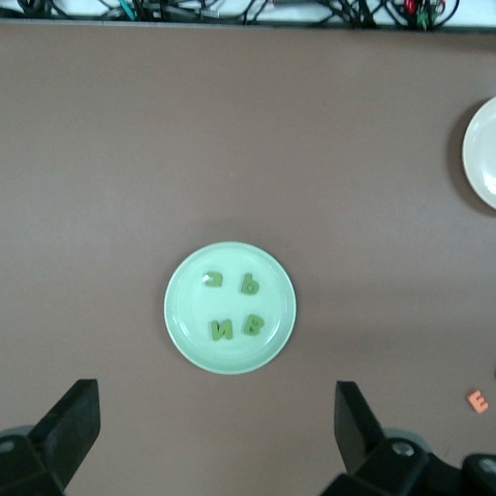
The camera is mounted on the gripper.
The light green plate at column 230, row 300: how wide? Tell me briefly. 19.9 cm or so.
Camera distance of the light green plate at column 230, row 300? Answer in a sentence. The camera is 62.9 cm from the light green plate at column 230, row 300.
